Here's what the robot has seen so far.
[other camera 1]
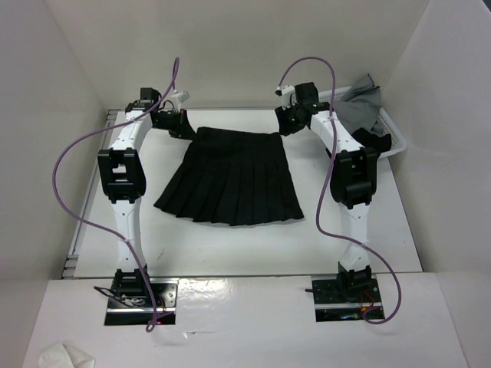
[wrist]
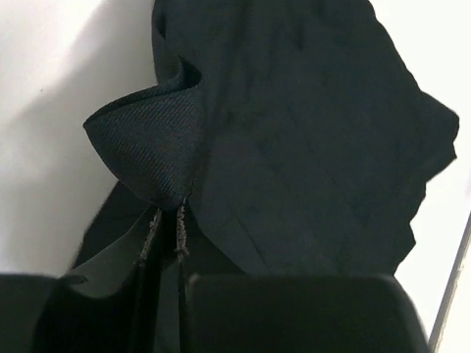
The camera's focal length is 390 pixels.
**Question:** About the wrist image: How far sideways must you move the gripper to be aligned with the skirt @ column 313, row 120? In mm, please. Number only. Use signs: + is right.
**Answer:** 117

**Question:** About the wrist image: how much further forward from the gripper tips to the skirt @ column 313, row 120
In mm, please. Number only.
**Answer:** 163

